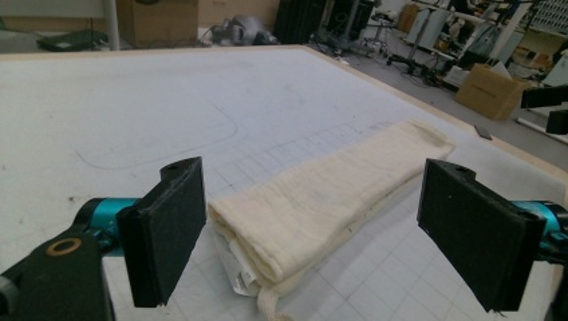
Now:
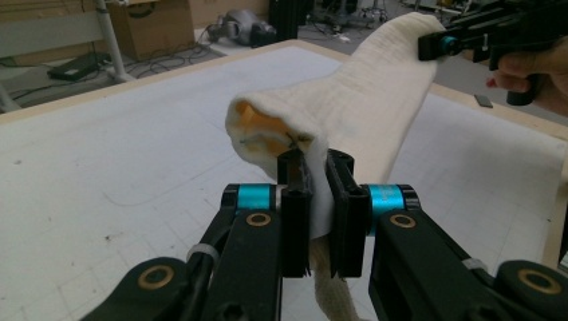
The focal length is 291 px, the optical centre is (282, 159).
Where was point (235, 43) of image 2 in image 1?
[237, 47]
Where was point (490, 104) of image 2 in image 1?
[490, 137]
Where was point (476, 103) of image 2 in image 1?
[476, 133]
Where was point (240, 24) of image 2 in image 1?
[245, 30]
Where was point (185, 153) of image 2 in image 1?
[177, 126]
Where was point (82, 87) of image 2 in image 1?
hidden
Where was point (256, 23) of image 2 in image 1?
[261, 32]
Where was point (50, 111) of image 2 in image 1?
[30, 60]
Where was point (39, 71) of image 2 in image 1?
[28, 38]
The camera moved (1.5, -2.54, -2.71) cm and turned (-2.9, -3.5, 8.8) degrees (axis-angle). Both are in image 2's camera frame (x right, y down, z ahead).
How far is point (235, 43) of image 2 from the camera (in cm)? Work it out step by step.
Same point in image 1: (237, 47)
Lens distortion: small
Corrected for the turn = (237, 47) rotated by (2.9, 3.5, -8.8) degrees = (236, 38)
Shift in y = 38 - 43 = -5 px, too small to triangulate
Depth by eye ≈ 249.4 cm
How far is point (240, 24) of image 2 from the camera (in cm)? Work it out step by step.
Same point in image 1: (245, 30)
Lens distortion: small
Corrected for the turn = (245, 30) rotated by (2.9, 3.5, -8.8) degrees = (242, 19)
Shift in y = 19 - 24 = -5 px, too small to triangulate
Depth by eye ≈ 234.4 cm
